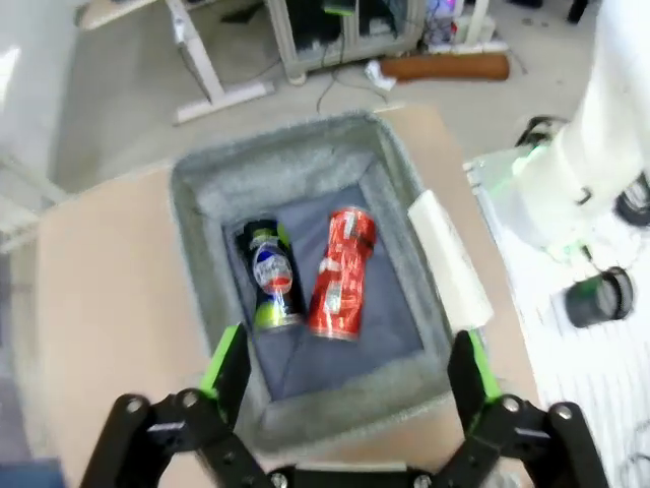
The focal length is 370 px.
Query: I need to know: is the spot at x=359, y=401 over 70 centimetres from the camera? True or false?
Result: False.
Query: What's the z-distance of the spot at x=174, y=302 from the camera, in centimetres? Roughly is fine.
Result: 40 centimetres.
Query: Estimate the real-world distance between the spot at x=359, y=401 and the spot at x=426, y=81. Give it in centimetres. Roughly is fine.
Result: 151 centimetres.
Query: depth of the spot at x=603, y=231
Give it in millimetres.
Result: 535 millimetres.
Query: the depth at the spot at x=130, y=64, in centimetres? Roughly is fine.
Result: 172 centimetres.
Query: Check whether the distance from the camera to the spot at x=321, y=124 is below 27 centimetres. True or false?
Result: False.
